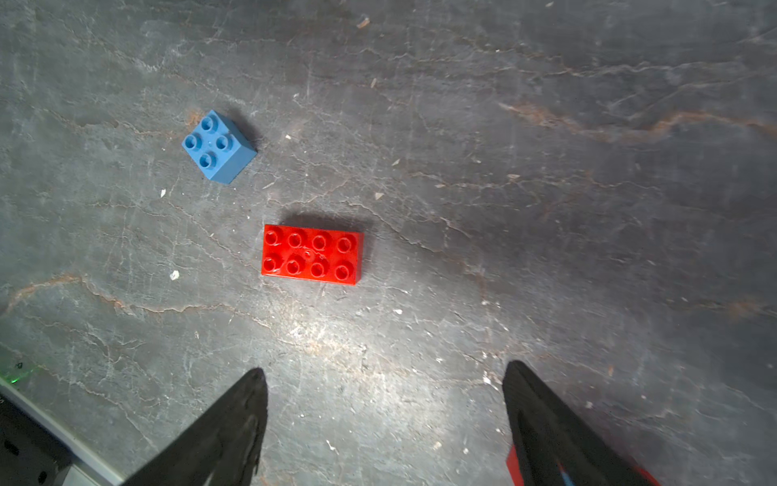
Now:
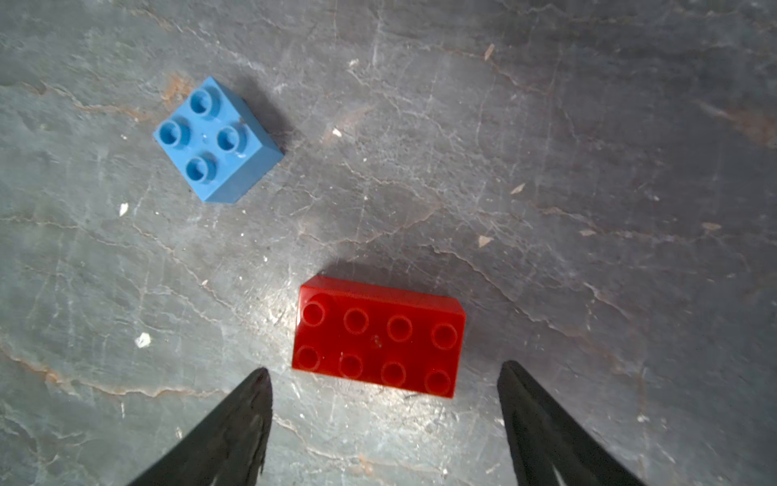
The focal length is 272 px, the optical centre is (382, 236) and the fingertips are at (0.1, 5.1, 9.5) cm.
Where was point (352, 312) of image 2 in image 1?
[292, 236]
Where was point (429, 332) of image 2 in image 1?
[335, 244]
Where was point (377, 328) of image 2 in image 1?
[306, 244]
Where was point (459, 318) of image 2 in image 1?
[352, 235]
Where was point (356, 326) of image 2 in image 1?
[294, 244]
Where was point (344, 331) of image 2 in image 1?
[288, 247]
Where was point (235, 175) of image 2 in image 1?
[227, 163]
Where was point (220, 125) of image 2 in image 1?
[218, 135]
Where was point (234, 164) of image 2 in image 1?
[225, 157]
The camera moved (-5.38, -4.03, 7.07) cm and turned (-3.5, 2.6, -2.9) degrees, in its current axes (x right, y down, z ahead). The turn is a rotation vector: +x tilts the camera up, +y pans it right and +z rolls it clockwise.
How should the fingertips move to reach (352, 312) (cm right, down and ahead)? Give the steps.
In image 1: (292, 236)
Lens distortion: small
Without the rotation = (292, 236) rotated by (3.5, -2.6, 2.9) degrees = (278, 214)
Shift in y = 214 − 312 = -98 px
Pixels from centre = 214 − 236 = -22 px
Depth = (focal length × move down − pixels from centre × move ahead) ÷ shift = (272 × (-4.03) − (-22) × 7.07) ÷ (-98) = (-1096.16 − (-155.54)) ÷ (-98) = -940.62 ÷ (-98) = 9.6 cm
Right of the camera ≈ -1.1 cm
Down from the camera ≈ 2.5 cm
Offset = (right, down, depth) − fingertips = (-1.1, 2.5, 9.6) − (0.1, 5.1, 9.5) = (-1.2, -2.6, 0.1) cm
Between the fingers? no
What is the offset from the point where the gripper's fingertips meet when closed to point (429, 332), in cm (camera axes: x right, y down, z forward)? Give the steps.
In image 1: (335, 244)
Lens distortion: small
Without the rotation = (335, 244) rotated by (3.5, -2.6, 2.9) degrees = (322, 225)
Shift in x = 322 − 429 = -107 px
Pixels from centre = 322 − 382 = -60 px
Depth = (focal length × move right − pixels from centre × move ahead) ÷ shift = (272 × (-5.38) − (-60) × 7.07) ÷ (-107) = (-1463.36 − (-424.2)) ÷ (-107) = -1039.16 ÷ (-107) = 9.7 cm
Right of the camera ≈ 1.7 cm
Down from the camera ≈ 3.2 cm
Offset = (right, down, depth) − fingertips = (1.7, 3.2, 9.7) − (0.1, 5.1, 9.5) = (1.6, -1.9, 0.2) cm
Between the fingers? maybe
